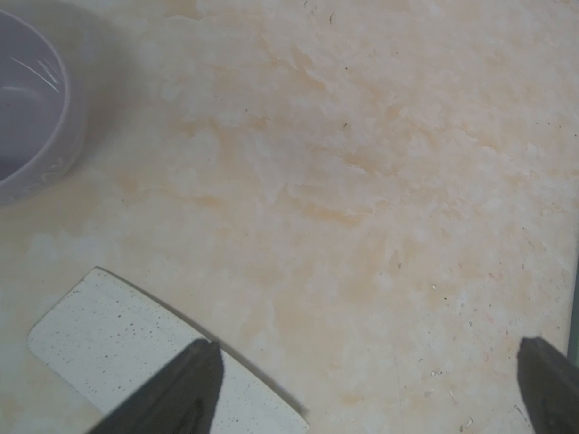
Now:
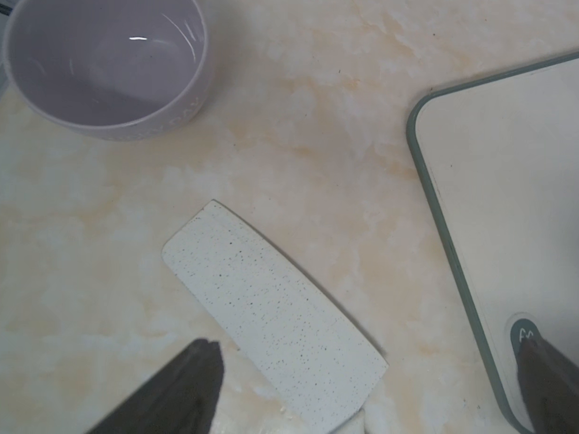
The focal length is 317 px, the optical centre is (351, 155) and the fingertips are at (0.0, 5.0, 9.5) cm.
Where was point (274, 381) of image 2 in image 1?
out of view
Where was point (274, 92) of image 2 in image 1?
[171, 136]
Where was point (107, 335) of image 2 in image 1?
out of view
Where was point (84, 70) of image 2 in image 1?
out of view
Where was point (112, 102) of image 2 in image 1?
out of view
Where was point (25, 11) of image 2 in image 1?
out of view
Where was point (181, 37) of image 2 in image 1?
[42, 82]
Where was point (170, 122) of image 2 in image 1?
[23, 190]
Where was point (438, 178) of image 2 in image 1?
[357, 216]
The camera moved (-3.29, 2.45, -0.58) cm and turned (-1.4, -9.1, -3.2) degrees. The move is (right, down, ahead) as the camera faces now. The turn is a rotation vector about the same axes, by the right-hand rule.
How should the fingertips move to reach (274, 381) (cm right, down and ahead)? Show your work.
Same point in image 1: out of view, so can't triangulate
Depth: about 22.2 cm
Right of the camera: about -5.4 cm
Down from the camera: about 14.8 cm
From the fingertips = (right, down, depth) - fingertips = (-5.4, 14.8, 22.2) - (0.0, 5.0, 9.5) = (-5.4, 9.8, 12.7) cm
Between the fingers? no
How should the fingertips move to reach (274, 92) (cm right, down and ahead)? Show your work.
Same point in image 1: (171, 136)
Lens distortion: small
With the camera's turn undone = (171, 136) rotated by (1.4, 9.1, 3.2) degrees = (234, 122)
Shift in x = 234 - 274 = -40 px
Pixels from centre = 234 - 351 = -117 px
Depth = (focal length * move right - pixels from centre * move ahead) / shift = (317 * (-3.29) - (-117) * (-0.58)) / (-40) = (-1042.93 - 67.86) / (-40) = -1110.79 / (-40) = 27.8 cm
Right of the camera: about -6.7 cm
Down from the camera: about -5.2 cm
From the fingertips = (right, down, depth) - fingertips = (-6.7, -5.2, 27.8) - (0.0, 5.0, 9.5) = (-6.7, -10.2, 18.3) cm
Between the fingers? no
